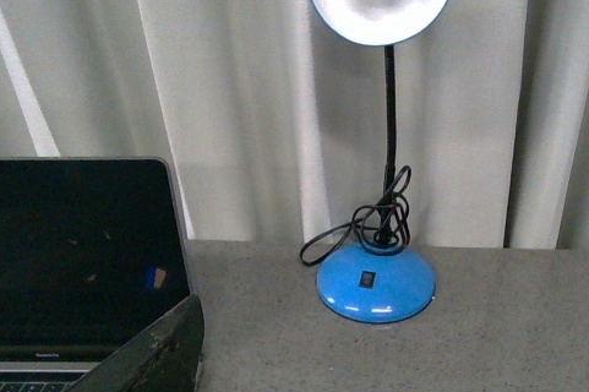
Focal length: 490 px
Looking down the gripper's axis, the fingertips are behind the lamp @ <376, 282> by 0.344 metres.
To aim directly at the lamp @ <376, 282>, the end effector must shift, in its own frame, down.
